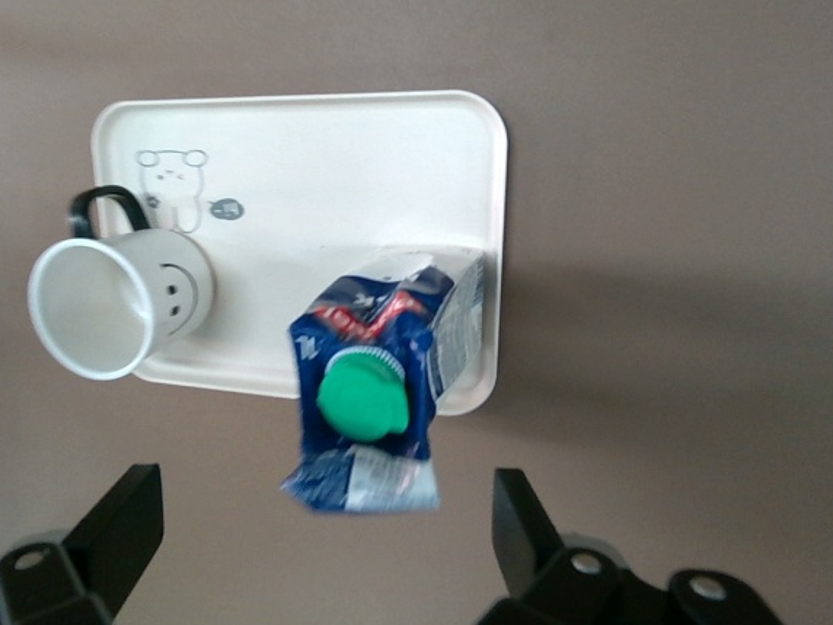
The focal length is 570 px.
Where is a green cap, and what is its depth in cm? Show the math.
Pixel: (361, 399)
Edges: (355, 347), (367, 442)
Size in pixels = sqrt((367 - 355)^2 + (442 - 347)^2) = 96 px
Real size ≈ 3.6 cm
Distance = focal length * real size / size in pixels = 570 * 3.6 / 96 = 21.4 cm
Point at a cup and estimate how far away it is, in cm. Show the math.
Pixel: (109, 300)
Edges: (58, 361), (162, 229)
Size in pixels = sqrt((162 - 58)^2 + (361 - 229)^2) = 168 px
Real size ≈ 11.5 cm
Distance = focal length * real size / size in pixels = 570 * 11.5 / 168 = 39.0 cm
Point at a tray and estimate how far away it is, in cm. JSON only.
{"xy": [290, 187], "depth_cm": 40.3}
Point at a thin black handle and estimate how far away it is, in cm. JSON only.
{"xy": [80, 220], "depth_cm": 36.8}
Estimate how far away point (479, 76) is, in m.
0.356
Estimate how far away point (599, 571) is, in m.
0.101
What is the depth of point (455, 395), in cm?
40.0
